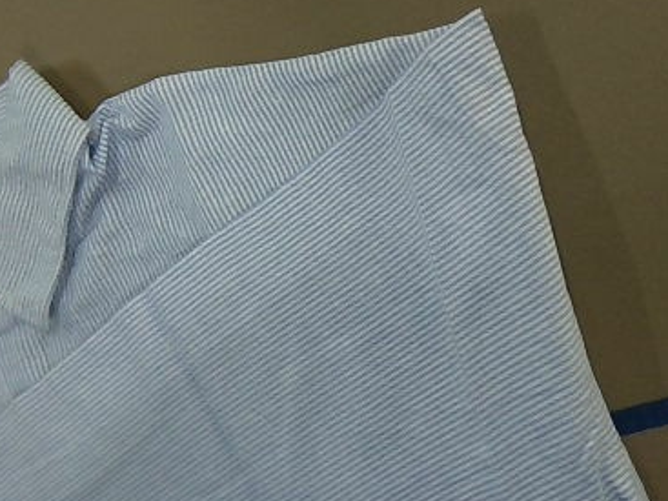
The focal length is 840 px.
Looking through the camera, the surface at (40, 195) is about 394 mm away.
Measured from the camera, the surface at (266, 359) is 362 mm away.
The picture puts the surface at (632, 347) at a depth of 299 mm.
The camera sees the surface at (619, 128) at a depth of 288 mm.
